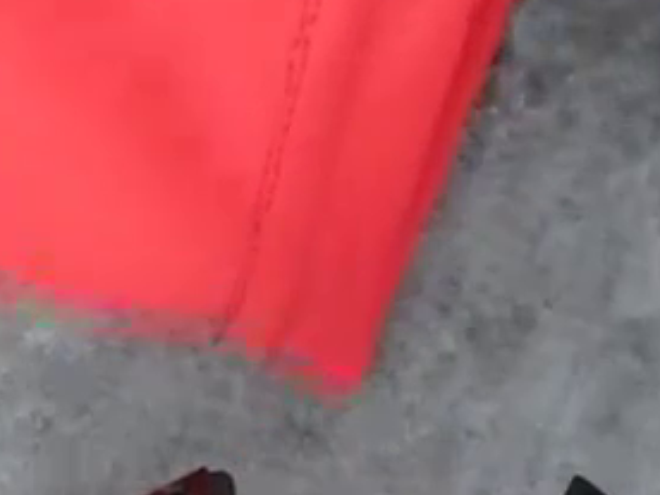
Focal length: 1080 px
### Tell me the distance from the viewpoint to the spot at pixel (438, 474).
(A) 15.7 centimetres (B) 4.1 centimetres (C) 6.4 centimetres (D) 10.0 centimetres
A

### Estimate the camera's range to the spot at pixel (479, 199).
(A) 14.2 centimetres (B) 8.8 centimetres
A

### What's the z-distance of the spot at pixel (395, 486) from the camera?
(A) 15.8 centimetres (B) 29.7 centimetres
A

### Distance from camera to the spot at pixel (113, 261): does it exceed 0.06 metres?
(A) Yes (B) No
A

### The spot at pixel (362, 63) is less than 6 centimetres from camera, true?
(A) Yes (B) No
B

